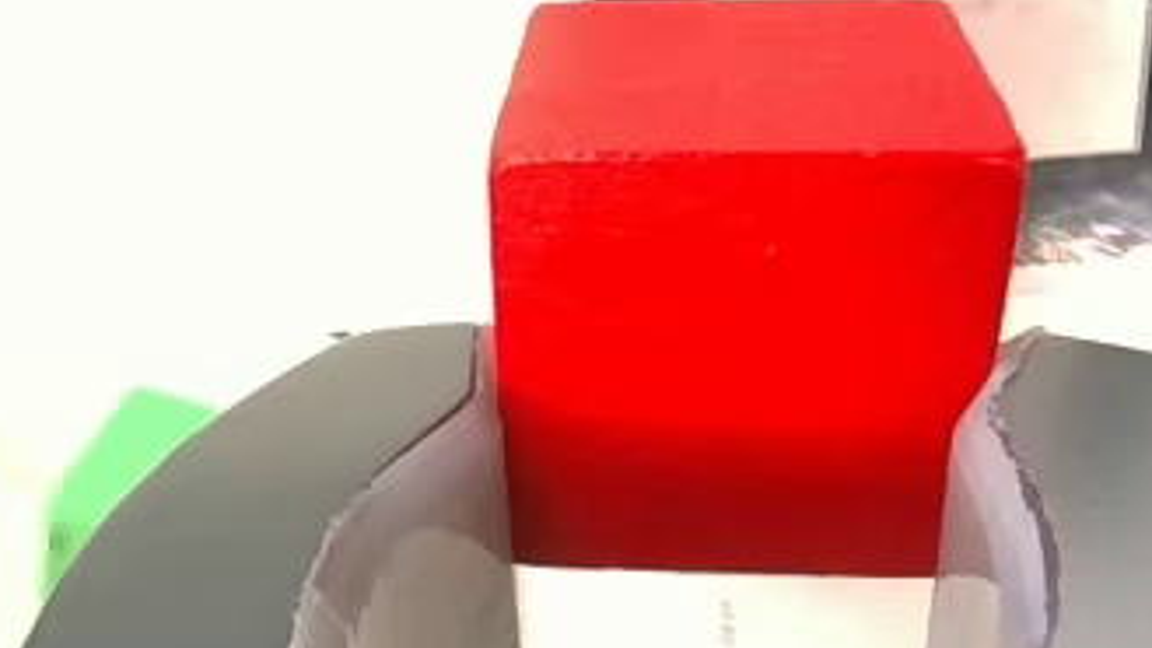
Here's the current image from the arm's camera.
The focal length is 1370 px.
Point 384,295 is 0.0 centimetres above the table.
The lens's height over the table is 20.6 centimetres.
